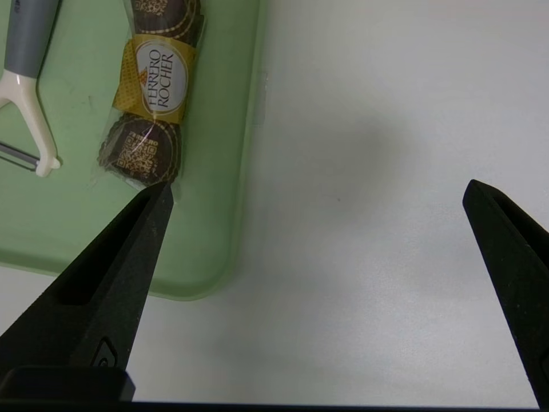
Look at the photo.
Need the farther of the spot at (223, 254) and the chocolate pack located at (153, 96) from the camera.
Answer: the spot at (223, 254)
